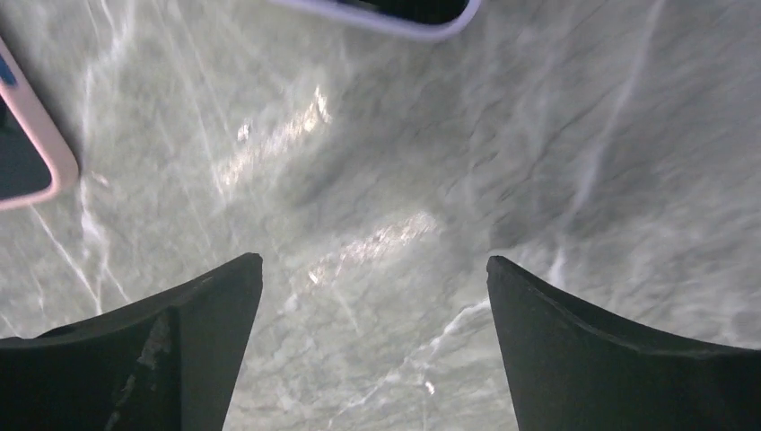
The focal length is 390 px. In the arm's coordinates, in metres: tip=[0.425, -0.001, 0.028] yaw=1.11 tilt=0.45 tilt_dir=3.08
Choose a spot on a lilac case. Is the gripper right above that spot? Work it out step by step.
Lilac case: pixel (387, 24)
Going straight down, the gripper lands at: (381, 239)
Offset right in the image: about 0.004 m
Offset up in the image: about 0.082 m
Image right, in the arm's axes = (cos(yaw), sin(yaw)) = (cos(1.11), sin(1.11)) = (0.445, 0.896)
Image up, in the arm's axes = (-sin(yaw), cos(yaw)) = (-0.896, 0.445)
Move = offset right * image right + offset up * image up = 0.004 * (0.445, 0.896) + 0.082 * (-0.896, 0.445) = (-0.072, 0.040) m
Goal = tip + move = (0.425, -0.001) + (-0.072, 0.040) = (0.353, 0.039) m
Length of the move = sqrt((-0.072)^2 + 0.040^2) = 0.082 m
Lined up (within 0.02 m)? 0.082 >= 0.02, so no
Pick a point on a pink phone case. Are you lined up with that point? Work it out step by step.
Pink phone case: pixel (22, 102)
Going straight down, the gripper lands at: (381, 239)
Offset right in the image: about -0.139 m
Offset up in the image: about 0.055 m
Image right, in the arm's axes = (cos(yaw), sin(yaw)) = (cos(1.11), sin(1.11)) = (0.445, 0.896)
Image up, in the arm's axes = (-sin(yaw), cos(yaw)) = (-0.896, 0.445)
Move = offset right * image right + offset up * image up = -0.139 * (0.445, 0.896) + 0.055 * (-0.896, 0.445) = (-0.111, -0.100) m
Goal = tip + move = (0.425, -0.001) + (-0.111, -0.100) = (0.314, -0.101) m
Length of the move = sqrt((-0.111)^2 + (-0.100)^2) = 0.149 m
Lined up (within 0.02 m)? 0.149 >= 0.02, so no
